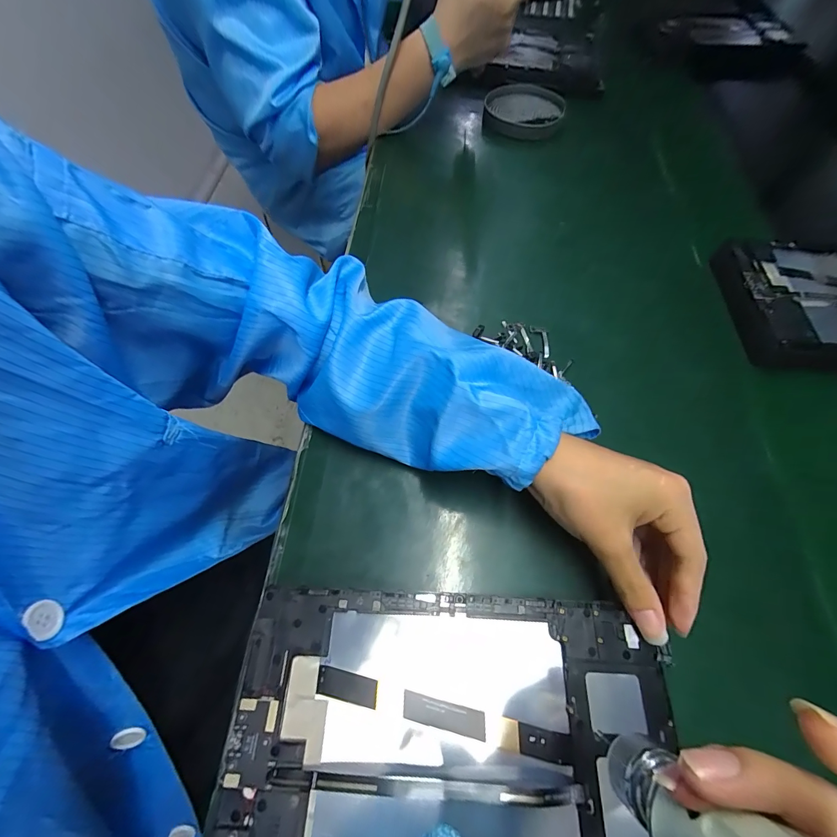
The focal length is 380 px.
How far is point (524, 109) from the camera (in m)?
0.544
